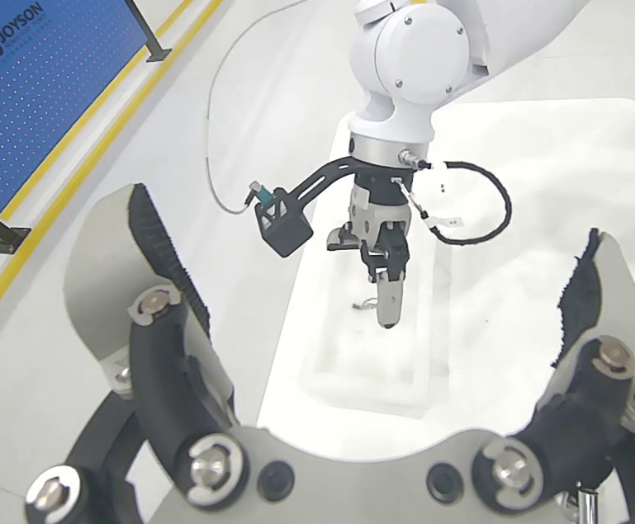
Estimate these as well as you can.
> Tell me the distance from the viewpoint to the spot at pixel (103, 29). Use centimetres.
Roughly 220.4 cm
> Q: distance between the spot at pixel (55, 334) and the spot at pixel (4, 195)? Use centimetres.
Roughly 82.1 cm
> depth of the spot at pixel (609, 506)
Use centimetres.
Roughly 39.5 cm
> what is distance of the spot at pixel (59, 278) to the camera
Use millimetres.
Roughly 1695 mm
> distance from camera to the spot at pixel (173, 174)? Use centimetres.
Roughly 187.9 cm
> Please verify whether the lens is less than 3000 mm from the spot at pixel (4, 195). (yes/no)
Yes
